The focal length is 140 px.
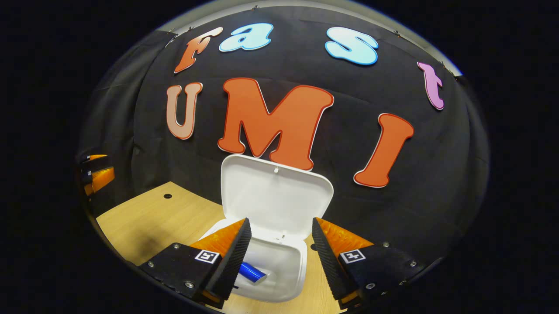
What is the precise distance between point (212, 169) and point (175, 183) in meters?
0.445

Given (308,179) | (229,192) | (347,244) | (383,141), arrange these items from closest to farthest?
(347,244)
(308,179)
(229,192)
(383,141)

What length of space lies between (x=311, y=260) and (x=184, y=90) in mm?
993

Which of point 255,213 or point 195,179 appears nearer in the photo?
point 255,213

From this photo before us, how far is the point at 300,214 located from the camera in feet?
0.748

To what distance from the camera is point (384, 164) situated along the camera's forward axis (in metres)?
0.378

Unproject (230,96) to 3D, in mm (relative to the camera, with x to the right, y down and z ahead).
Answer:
(-168, -249, 402)

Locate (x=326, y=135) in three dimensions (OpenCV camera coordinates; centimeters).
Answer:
(13.7, -8.5, 39.3)

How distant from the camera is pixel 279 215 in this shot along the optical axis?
0.242 metres

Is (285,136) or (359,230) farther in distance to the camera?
(359,230)

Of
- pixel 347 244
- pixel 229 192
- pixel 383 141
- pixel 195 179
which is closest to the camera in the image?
pixel 347 244

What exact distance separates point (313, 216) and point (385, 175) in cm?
36.3

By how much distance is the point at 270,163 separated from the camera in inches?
8.09

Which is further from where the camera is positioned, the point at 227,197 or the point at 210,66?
the point at 210,66

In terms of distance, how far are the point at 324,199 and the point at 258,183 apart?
11.0 cm

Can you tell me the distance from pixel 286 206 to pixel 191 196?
70.6cm

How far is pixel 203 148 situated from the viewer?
531 mm

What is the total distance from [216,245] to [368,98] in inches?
18.72

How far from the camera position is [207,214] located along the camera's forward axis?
1.917ft

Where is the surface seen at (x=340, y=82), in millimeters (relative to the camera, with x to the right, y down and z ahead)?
(171, -257, 312)

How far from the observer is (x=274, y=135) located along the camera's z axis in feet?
1.401

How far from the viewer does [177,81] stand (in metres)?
0.417

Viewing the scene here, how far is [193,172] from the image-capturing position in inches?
24.28
